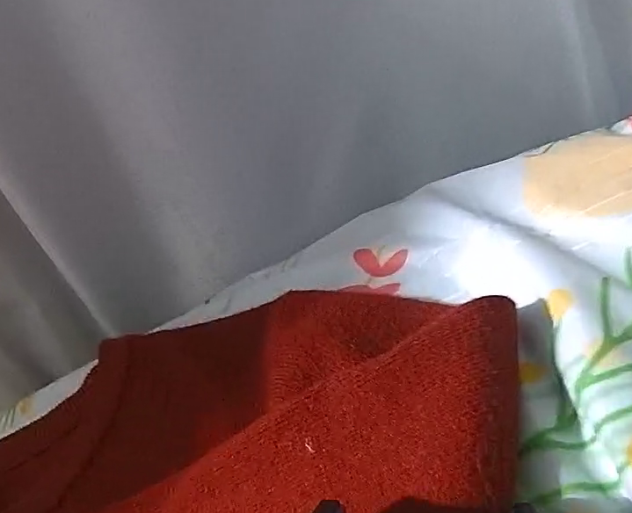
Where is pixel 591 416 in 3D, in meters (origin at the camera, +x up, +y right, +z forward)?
(-0.045, 0.079, 0.174)

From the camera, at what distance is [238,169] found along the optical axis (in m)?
0.398

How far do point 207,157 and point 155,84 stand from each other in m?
0.056

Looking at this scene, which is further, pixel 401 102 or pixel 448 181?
pixel 401 102

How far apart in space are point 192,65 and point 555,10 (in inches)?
8.17

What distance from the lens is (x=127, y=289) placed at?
43.3 cm

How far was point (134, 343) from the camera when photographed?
315 mm

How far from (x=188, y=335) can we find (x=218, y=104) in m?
0.145

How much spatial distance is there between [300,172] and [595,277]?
0.224m

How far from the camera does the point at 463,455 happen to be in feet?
0.496

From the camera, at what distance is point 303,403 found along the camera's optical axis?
0.694ft

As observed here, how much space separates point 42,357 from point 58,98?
0.586ft

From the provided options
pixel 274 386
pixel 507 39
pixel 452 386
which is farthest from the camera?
pixel 507 39

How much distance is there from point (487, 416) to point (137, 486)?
150mm

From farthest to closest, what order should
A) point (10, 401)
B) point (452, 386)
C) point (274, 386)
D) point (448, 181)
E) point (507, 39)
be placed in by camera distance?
point (10, 401) > point (507, 39) > point (448, 181) > point (274, 386) > point (452, 386)

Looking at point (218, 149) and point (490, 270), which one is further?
point (218, 149)

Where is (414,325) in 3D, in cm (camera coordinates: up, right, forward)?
(-2.4, 3.5, 23.0)

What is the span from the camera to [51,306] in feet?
1.409

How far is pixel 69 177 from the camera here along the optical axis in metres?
0.387

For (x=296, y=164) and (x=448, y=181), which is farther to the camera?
(x=296, y=164)

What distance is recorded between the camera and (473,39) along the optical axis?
36.1 centimetres

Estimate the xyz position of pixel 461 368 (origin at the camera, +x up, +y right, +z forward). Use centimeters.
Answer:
(-3.2, 4.2, 18.4)

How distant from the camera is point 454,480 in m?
0.146
